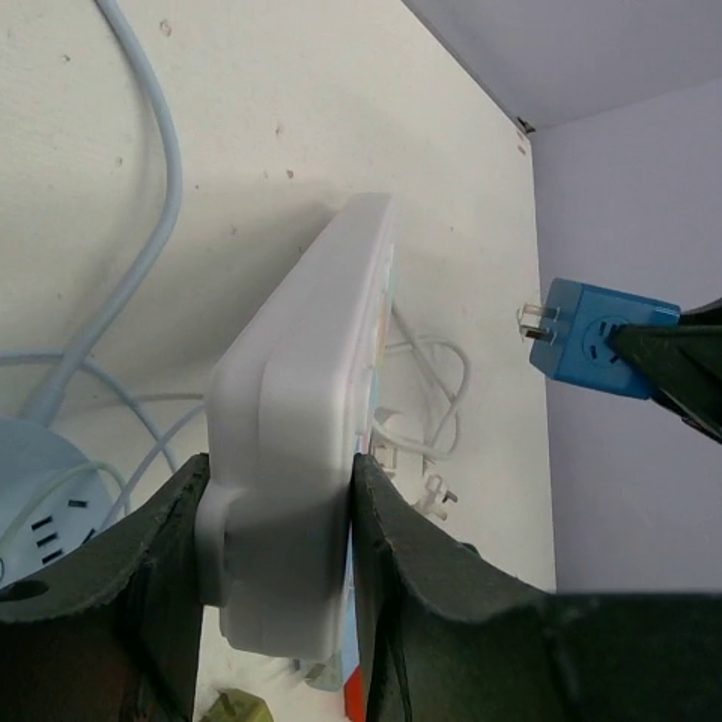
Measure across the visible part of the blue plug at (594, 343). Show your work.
True size ≈ 5.8 cm
Edge pixels: (585, 387), (607, 289)
Size in the image = sqrt((607 - 585)^2 + (387 - 289)^2) = 100 px
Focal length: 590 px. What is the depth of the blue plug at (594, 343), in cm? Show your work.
Distance = focal length * true size / size in the image = 590 * 5.8 / 100 = 34.2 cm
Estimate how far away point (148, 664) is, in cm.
7.9
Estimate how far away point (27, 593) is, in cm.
7.2
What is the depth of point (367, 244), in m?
0.215
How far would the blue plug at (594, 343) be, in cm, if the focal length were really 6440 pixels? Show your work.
Distance = focal length * true size / size in the image = 6440 * 5.8 / 100 = 373.5 cm
